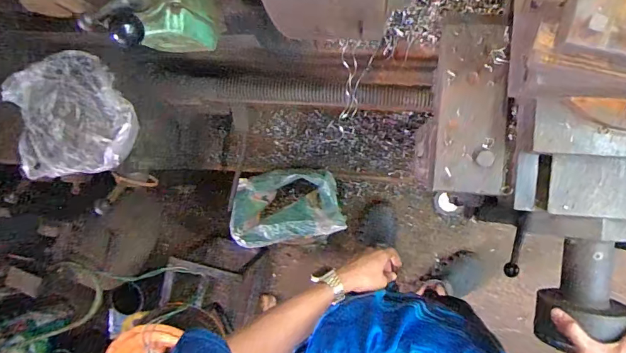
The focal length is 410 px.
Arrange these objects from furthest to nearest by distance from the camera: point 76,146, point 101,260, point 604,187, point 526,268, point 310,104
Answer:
1. point 526,268
2. point 101,260
3. point 310,104
4. point 76,146
5. point 604,187

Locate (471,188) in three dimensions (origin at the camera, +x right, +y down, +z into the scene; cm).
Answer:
(21.5, 1.7, 56.0)

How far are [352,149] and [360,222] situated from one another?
1.492 feet

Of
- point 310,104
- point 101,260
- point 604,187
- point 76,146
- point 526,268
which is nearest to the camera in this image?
point 604,187

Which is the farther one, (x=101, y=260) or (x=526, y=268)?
(x=526, y=268)

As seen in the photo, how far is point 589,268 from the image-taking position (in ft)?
1.74

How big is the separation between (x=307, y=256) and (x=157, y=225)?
513 millimetres

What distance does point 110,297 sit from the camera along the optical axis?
141.5 centimetres

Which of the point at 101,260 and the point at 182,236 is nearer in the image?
the point at 101,260

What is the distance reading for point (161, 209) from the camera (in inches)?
52.04

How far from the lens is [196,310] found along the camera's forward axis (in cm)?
114.6

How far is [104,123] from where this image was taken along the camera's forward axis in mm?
704

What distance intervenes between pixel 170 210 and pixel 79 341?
1.995 feet

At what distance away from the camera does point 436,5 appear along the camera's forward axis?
2.132 feet

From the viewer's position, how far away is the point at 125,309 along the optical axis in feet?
4.87

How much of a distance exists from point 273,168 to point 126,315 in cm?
87.6

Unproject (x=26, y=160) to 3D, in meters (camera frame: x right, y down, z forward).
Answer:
(-0.496, -0.028, 0.713)

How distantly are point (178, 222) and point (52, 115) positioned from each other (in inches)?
28.60

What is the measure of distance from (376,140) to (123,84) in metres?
0.59

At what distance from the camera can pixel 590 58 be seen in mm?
374

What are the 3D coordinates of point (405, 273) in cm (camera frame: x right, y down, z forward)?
(32.1, 33.4, 142.5)

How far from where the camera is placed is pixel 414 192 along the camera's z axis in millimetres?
1405

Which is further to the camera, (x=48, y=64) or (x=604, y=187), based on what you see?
(x=48, y=64)
